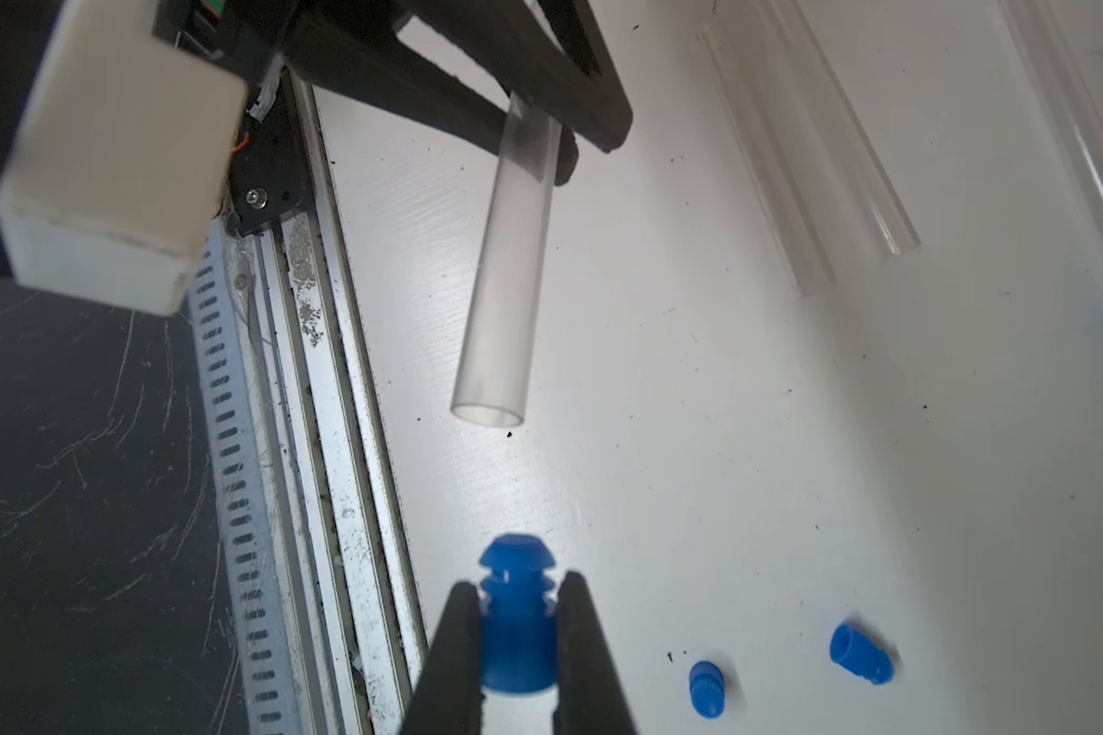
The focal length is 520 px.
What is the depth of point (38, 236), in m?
0.065
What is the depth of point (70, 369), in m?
0.410
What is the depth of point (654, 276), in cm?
27.8
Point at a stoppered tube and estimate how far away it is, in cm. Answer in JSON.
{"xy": [1088, 154], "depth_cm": 22.6}
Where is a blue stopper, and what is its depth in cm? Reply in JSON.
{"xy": [516, 633], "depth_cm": 8.6}
